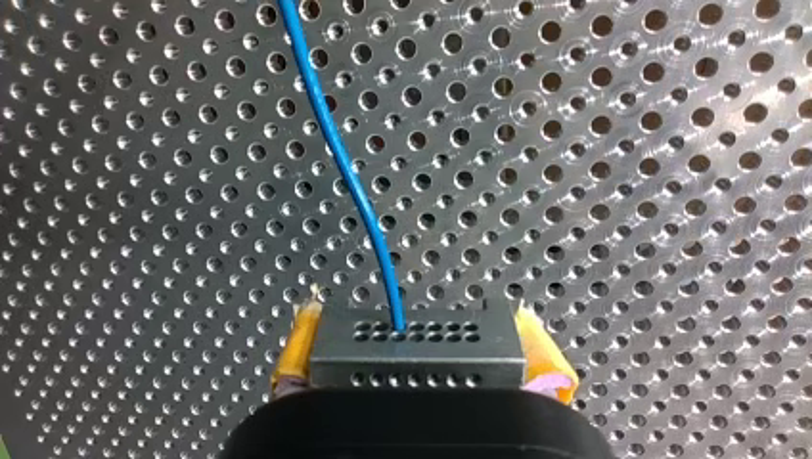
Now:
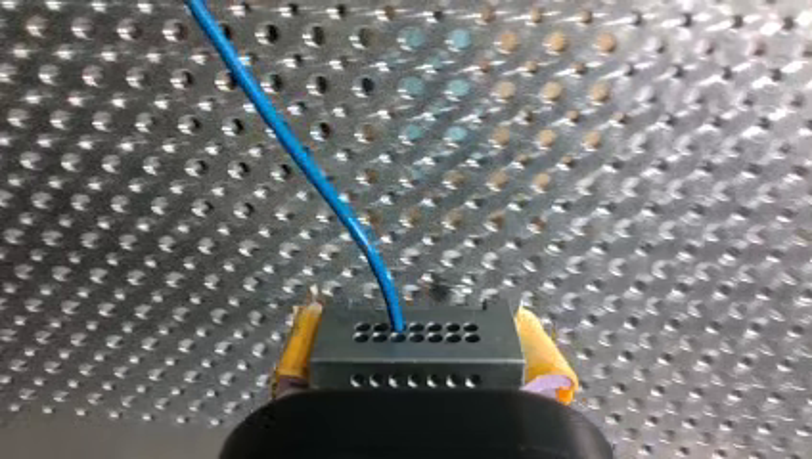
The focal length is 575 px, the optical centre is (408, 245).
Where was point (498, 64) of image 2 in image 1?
out of view
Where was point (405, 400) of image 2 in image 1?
on the gripper
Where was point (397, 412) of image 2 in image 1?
on the gripper
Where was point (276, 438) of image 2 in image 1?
on the gripper
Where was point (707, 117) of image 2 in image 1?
out of view
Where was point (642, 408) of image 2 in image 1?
out of view
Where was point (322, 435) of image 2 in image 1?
on the gripper
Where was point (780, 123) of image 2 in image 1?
out of view
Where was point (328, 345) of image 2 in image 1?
on the gripper
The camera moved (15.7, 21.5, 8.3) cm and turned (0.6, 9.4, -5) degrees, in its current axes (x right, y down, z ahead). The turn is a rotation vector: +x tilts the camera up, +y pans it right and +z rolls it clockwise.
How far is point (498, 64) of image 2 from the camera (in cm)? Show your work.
Match in image 1: out of view, so can't triangulate
Estimated depth ≈ 24.6 cm
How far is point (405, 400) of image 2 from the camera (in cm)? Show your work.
Match in image 1: it moves with the camera, so can't triangulate
Estimated depth ≈ 8.5 cm
